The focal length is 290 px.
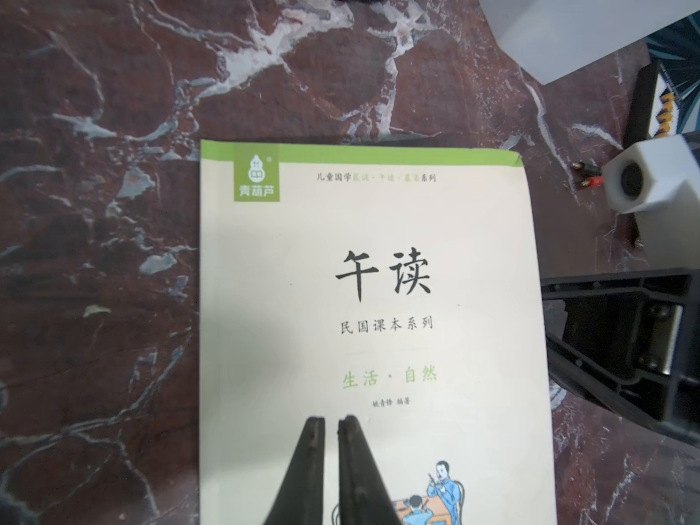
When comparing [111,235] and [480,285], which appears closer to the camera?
[111,235]

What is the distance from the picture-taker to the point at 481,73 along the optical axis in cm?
23.9

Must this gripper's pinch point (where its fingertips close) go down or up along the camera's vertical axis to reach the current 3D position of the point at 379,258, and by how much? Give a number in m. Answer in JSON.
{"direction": "up", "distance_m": 0.052}

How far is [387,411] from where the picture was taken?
125 millimetres

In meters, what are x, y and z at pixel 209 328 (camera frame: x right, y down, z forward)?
(-0.058, 0.025, 0.118)

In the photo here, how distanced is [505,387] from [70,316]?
0.183m

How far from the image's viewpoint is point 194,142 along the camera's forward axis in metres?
0.128

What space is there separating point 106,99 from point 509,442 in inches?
8.83

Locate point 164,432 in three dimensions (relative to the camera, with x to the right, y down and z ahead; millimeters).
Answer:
(-72, 62, 110)

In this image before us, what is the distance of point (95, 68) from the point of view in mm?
113

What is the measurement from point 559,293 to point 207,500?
18.5cm

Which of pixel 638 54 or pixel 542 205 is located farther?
pixel 638 54

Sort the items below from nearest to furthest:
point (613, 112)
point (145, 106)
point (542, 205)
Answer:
point (145, 106) → point (542, 205) → point (613, 112)

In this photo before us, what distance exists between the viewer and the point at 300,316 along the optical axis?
0.400ft

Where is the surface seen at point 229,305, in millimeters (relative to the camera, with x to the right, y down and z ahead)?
(-50, 17, 119)

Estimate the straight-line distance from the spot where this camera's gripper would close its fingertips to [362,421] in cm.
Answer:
3.2

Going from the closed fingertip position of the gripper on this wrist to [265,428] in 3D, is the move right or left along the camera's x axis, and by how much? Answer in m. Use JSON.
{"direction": "left", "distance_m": 0.027}

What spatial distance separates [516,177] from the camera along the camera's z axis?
0.159 metres

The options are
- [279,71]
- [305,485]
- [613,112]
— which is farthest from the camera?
[613,112]

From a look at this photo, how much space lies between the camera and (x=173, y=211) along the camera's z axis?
120mm

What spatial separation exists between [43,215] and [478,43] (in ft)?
0.974

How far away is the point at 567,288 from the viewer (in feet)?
0.533

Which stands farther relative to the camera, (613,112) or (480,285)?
(613,112)

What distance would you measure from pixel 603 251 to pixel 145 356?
1.235 ft

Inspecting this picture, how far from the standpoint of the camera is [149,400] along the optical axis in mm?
109

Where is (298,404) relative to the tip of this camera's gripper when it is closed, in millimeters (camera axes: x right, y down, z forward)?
(-14, 3, 22)

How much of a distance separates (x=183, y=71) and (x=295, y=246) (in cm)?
9.2
